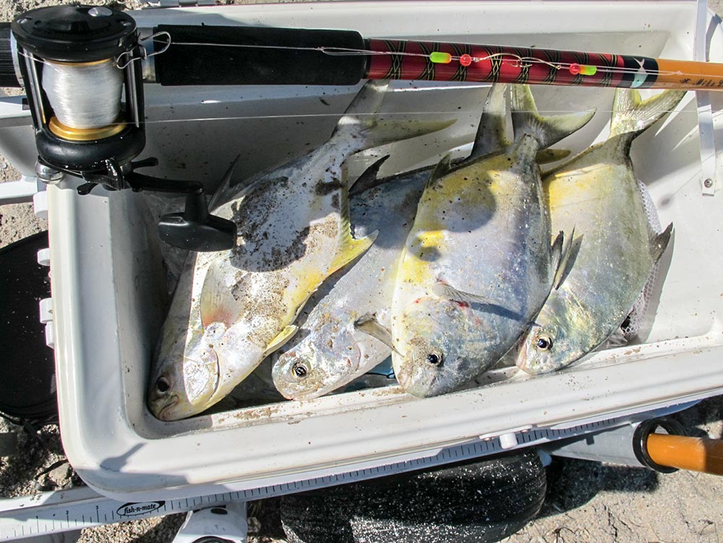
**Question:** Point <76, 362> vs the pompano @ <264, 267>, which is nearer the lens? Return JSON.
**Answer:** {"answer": "point <76, 362>"}

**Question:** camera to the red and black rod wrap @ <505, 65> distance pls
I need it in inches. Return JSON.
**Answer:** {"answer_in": 25.7}

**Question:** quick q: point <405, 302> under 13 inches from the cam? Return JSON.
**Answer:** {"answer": false}

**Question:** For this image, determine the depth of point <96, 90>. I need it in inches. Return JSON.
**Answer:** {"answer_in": 20.1}

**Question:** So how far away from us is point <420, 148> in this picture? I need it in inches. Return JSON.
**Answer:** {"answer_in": 32.6}

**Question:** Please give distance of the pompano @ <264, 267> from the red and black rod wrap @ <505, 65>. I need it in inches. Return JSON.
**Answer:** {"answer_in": 9.7}

